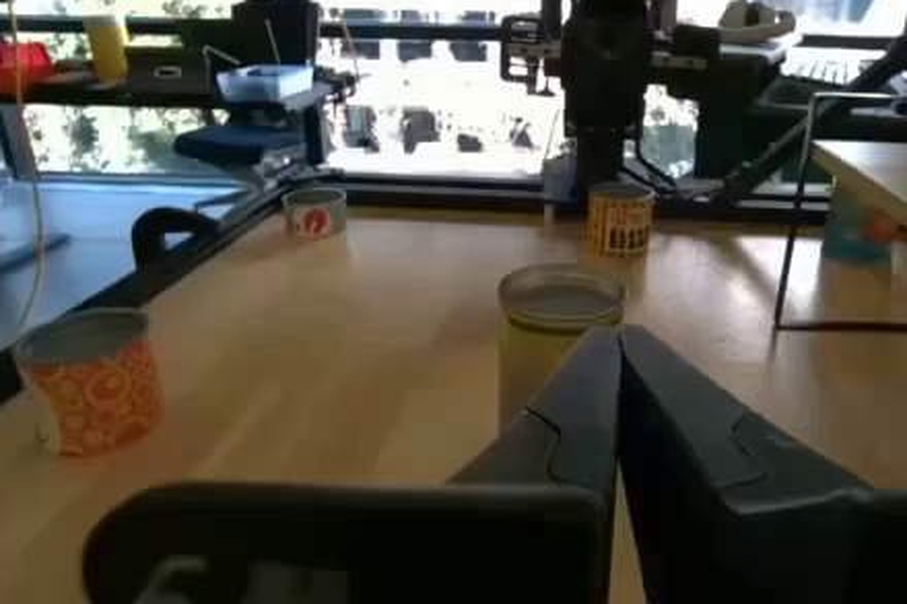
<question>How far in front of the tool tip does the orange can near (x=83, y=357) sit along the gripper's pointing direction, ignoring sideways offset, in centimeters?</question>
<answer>21.2 centimeters.</answer>
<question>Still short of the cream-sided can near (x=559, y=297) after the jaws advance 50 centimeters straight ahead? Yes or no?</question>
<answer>No.</answer>
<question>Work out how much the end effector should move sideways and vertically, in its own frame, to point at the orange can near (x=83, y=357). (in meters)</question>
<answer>Left by 0.259 meters, down by 0.124 meters.</answer>
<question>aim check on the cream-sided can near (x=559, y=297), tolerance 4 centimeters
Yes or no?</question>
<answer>No.</answer>
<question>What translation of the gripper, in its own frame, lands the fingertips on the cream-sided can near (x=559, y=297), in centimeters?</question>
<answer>Left by 0.6 centimeters, down by 8.8 centimeters, forward by 21.2 centimeters.</answer>
